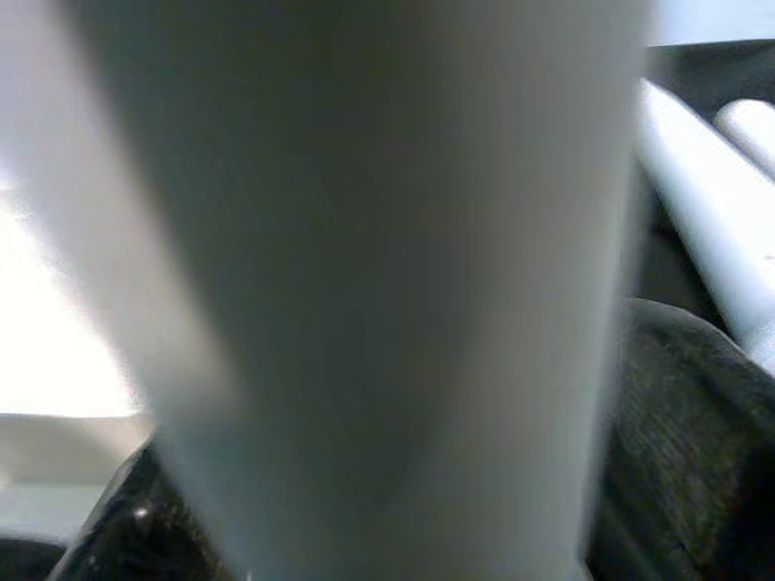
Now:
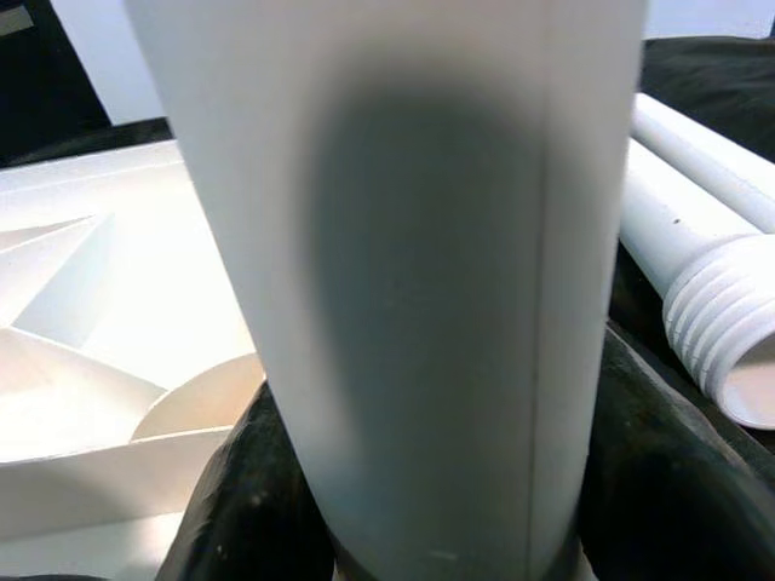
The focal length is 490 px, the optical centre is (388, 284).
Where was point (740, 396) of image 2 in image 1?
out of view
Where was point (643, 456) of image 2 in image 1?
on the gripper
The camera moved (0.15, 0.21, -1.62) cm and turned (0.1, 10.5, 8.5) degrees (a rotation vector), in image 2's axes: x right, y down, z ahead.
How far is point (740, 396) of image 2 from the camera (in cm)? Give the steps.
Match in image 1: out of view, so can't triangulate
Depth by eye ≈ 13.7 cm
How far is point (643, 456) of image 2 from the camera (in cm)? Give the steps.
Match in image 1: it moves with the camera, so can't triangulate
Depth by eye ≈ 5.6 cm
